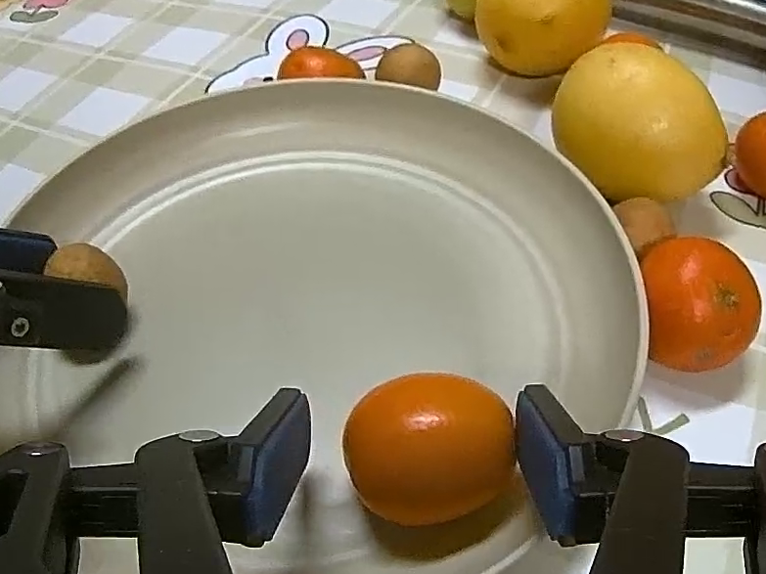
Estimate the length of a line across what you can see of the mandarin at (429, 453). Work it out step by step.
Actual span ≈ 3.4 cm
Edge pixels: (421, 372), (436, 525)
Span in the image = √((436 − 421)² + (525 − 372)²) = 154 px
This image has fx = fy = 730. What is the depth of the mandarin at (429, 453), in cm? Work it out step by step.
Depth = focal length × actual span ÷ span in the image = 730 × 3.4 ÷ 154 = 16.1 cm
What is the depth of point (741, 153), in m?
0.25
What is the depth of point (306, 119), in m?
0.26
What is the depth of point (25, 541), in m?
0.06
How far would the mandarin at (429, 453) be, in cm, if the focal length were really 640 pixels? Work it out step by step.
Depth = focal length × actual span ÷ span in the image = 640 × 3.4 ÷ 154 = 14.1 cm
